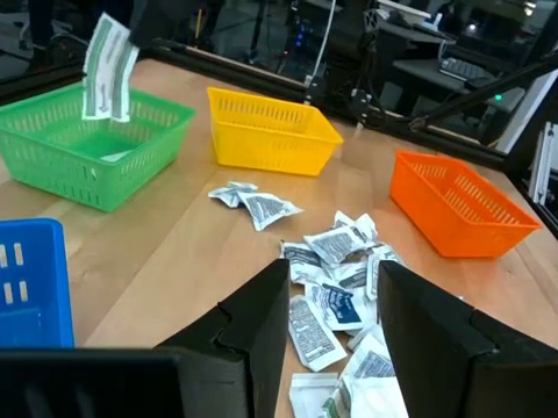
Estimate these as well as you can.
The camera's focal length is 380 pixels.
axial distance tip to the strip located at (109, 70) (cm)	20.7
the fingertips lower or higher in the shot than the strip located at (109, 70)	lower
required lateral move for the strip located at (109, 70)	left
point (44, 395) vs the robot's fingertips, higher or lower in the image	lower
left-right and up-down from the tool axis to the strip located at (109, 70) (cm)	left by 15.2; up by 6.1
